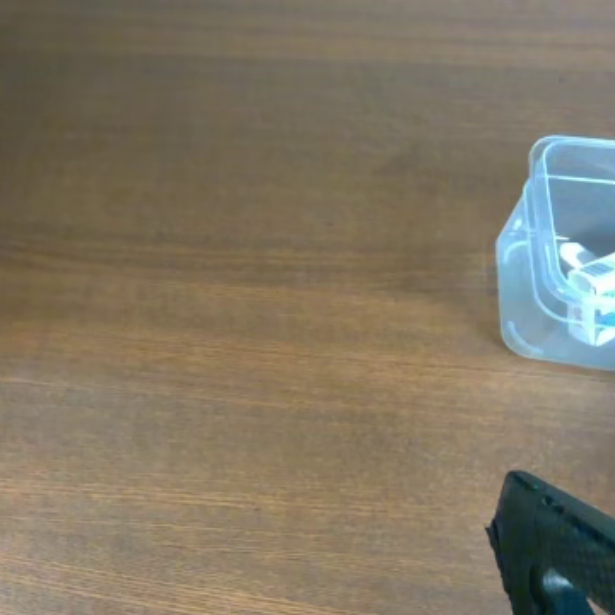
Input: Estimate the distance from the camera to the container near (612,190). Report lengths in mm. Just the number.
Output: 393
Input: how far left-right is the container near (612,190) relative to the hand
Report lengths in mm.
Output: right 272
